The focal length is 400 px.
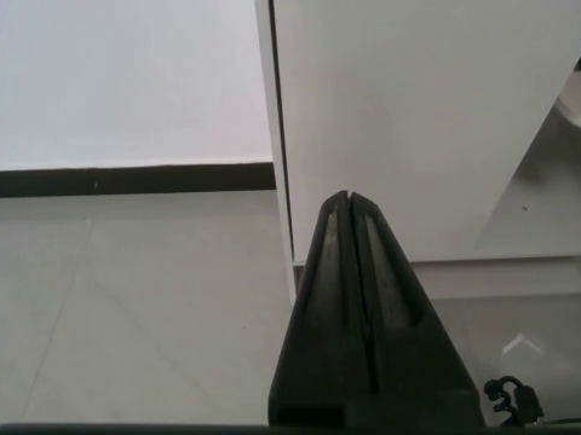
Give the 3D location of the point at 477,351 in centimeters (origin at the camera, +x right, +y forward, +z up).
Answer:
(23.2, 47.0, -16.7)

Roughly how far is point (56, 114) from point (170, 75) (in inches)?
6.59

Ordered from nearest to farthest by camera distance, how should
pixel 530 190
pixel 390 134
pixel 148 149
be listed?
pixel 390 134 → pixel 530 190 → pixel 148 149

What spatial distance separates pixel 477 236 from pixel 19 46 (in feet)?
1.786

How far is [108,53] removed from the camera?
469 millimetres

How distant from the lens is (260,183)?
2.023ft

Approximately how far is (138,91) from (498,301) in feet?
1.770

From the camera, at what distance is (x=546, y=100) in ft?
0.874

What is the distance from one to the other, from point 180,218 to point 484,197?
1.407 feet

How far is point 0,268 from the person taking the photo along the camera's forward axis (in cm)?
56.9

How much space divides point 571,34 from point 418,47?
9.6cm

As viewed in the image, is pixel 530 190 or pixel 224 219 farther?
pixel 224 219

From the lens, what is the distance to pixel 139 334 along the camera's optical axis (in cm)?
50.4

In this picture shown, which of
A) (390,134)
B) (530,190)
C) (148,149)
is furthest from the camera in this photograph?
(148,149)

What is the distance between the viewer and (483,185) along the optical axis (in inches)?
13.08

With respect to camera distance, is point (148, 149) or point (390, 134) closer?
point (390, 134)

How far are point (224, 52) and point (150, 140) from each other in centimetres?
17.3

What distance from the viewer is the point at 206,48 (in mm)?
462

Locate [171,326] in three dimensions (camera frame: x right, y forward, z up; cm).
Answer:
(-15.1, 50.7, -14.0)

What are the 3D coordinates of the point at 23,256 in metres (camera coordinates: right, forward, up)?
(-0.377, 0.579, -0.056)

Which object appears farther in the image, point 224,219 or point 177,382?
point 224,219

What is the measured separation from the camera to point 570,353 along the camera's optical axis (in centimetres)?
46.1

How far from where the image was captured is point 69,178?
23.79 inches
